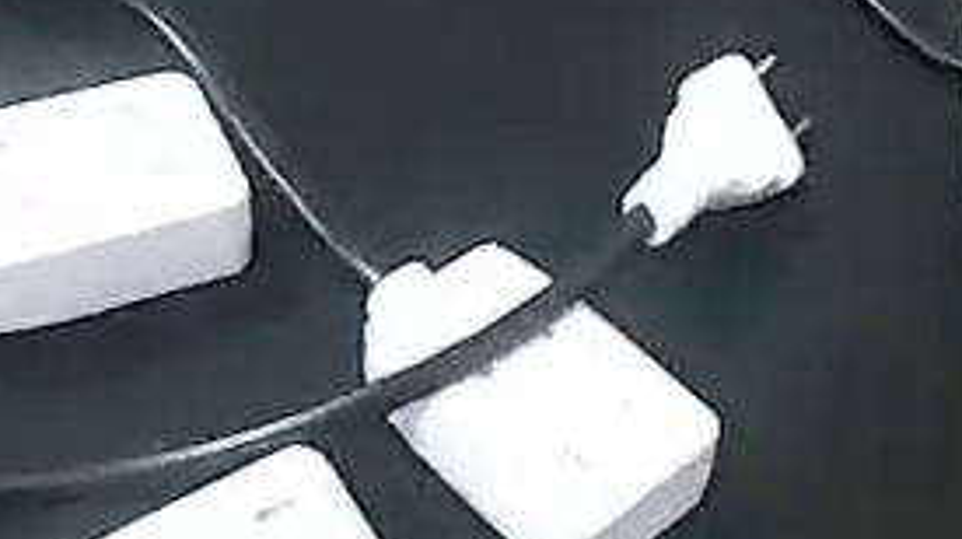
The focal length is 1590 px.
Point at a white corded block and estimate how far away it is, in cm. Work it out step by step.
Position in the image: (61, 208)
Edges: (20, 107), (73, 317)
Size in the image = √((73 - 20)² + (317 - 107)²) = 217 px
Actual size ≈ 3.3 cm
Distance = focal length × actual size / size in the image = 1590 × 3.3 / 217 = 24.2 cm
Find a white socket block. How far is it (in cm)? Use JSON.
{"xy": [582, 453], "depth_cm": 22.5}
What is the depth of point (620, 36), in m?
0.29
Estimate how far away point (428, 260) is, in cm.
26.2
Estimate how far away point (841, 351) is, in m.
0.26
